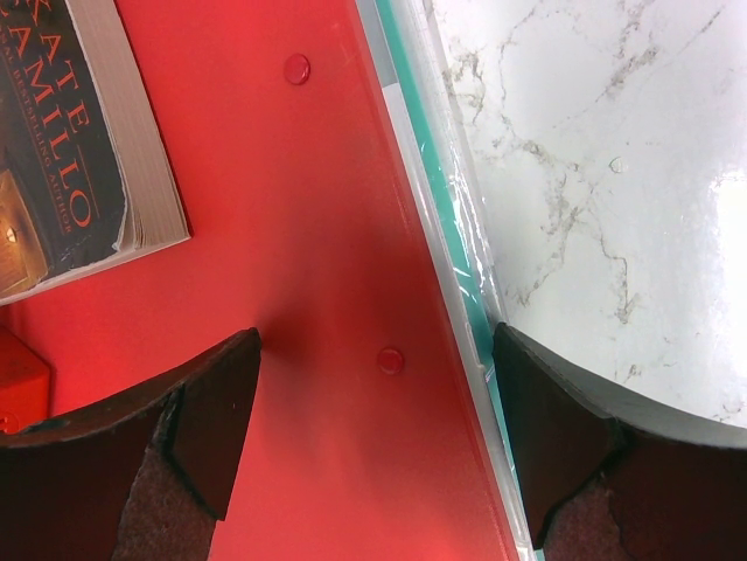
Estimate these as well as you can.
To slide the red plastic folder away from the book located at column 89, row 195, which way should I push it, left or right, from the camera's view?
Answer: right
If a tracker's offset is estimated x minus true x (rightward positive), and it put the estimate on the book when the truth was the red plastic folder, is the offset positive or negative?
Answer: negative
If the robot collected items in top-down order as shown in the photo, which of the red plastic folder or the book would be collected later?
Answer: the red plastic folder
